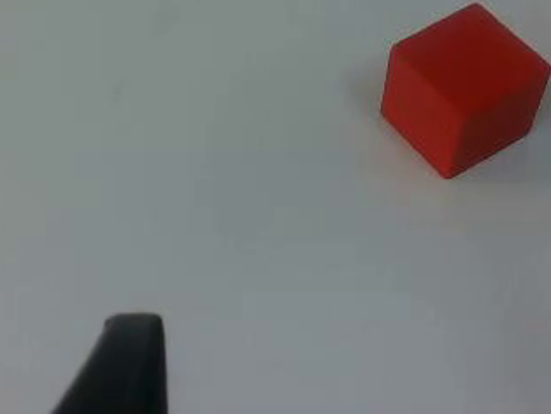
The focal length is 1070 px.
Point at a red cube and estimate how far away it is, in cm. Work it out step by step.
Position in the image: (465, 88)
Edge pixels: (407, 142), (513, 35)
Size in the image = sqrt((513 - 407)**2 + (142 - 35)**2) = 151 px
True size ~ 6.6 cm
Distance = focal length * true size / size in the image = 1070 * 6.6 / 151 = 46.8 cm
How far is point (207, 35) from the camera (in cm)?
53.8
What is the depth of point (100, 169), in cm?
48.5
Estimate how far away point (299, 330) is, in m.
0.431
